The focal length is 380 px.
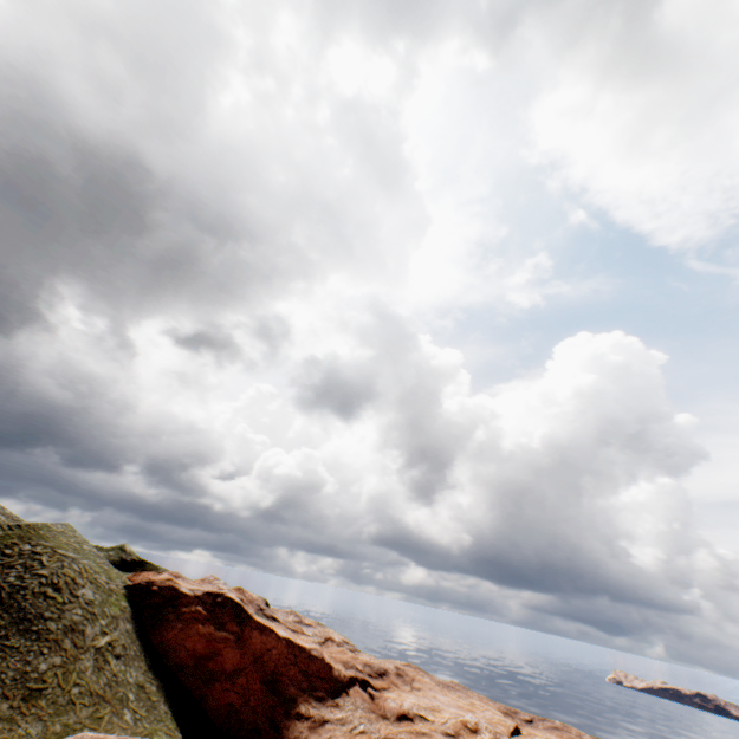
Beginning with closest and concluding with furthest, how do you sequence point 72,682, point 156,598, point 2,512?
point 72,682 < point 156,598 < point 2,512

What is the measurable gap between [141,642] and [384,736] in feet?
76.3

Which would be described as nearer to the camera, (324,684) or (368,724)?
(368,724)

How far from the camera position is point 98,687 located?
86.9 feet

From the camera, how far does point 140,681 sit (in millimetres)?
29755

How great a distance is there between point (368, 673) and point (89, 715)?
3087cm

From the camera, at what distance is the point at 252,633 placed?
37489mm

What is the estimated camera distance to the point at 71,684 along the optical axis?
2528cm

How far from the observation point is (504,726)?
44.0 m

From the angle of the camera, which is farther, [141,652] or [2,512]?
[2,512]

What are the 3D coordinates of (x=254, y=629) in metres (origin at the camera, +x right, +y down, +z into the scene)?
(-11.38, 25.80, 37.74)

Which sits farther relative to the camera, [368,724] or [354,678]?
[354,678]

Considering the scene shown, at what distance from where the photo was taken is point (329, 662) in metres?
41.3

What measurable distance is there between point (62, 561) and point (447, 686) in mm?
49853

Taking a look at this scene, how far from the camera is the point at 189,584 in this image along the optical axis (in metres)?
44.8

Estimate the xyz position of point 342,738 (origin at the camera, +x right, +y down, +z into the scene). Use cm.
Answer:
(-242, 3265, 3372)

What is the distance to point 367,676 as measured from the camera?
146 feet

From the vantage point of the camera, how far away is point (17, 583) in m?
28.9

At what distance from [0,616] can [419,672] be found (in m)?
48.6

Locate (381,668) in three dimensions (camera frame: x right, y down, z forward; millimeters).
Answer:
(1471, 37608, 47797)

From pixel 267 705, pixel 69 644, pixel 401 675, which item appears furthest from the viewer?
pixel 401 675

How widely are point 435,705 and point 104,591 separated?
37.9 m

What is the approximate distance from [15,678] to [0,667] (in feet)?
3.77
